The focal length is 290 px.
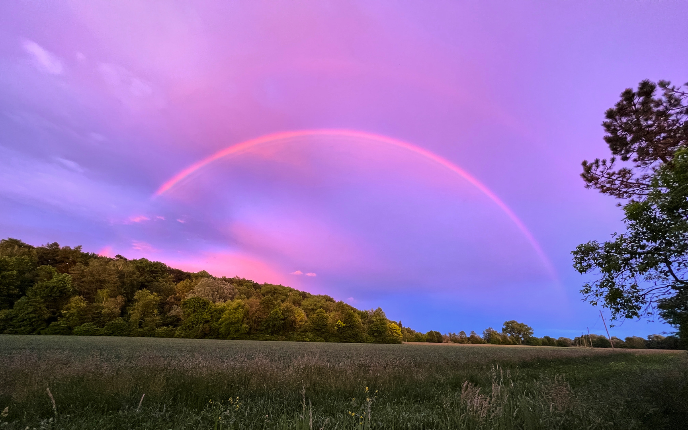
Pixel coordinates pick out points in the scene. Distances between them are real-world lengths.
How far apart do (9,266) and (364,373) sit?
72.0m

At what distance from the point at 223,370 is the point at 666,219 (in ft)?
49.2

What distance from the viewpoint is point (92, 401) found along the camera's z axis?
5242mm

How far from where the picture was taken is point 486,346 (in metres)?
66.9

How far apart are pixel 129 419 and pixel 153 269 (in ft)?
297

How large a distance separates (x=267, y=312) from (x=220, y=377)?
69.7 metres

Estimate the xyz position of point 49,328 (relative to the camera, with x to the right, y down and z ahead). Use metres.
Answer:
(-47.45, 18.25, 46.06)

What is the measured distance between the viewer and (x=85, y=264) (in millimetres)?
72438

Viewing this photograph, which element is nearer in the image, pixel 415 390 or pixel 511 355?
pixel 415 390

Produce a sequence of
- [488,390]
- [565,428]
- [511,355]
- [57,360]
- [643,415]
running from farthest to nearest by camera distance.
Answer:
[511,355], [57,360], [488,390], [643,415], [565,428]

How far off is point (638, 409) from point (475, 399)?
16.3 feet

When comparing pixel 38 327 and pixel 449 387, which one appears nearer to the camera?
pixel 449 387

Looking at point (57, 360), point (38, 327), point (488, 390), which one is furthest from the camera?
point (38, 327)

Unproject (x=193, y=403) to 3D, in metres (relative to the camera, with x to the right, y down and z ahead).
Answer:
(-3.02, 3.78, 5.74)

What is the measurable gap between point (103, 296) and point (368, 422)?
7532cm

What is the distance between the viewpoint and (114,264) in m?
70.4

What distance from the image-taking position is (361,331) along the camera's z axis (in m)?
79.7

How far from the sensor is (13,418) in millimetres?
4727

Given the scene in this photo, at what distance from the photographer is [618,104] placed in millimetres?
12555

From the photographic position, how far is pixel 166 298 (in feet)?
245

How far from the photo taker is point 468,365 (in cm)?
1402

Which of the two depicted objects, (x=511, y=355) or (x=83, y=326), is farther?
(x=83, y=326)

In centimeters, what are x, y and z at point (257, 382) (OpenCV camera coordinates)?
(-214, 414, 708)
